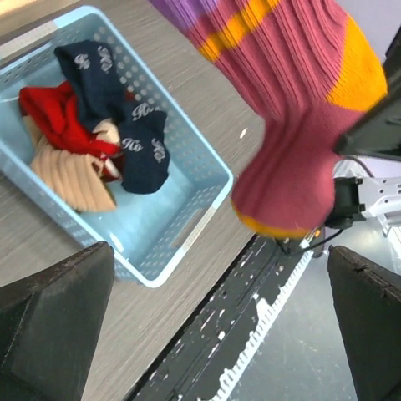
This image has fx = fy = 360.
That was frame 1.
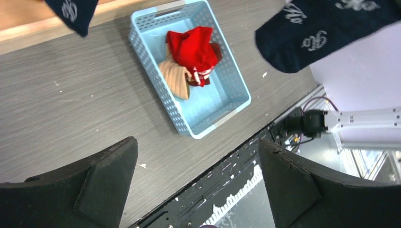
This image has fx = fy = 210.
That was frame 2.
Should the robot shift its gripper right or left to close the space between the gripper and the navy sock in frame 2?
right
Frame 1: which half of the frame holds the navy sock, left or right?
left
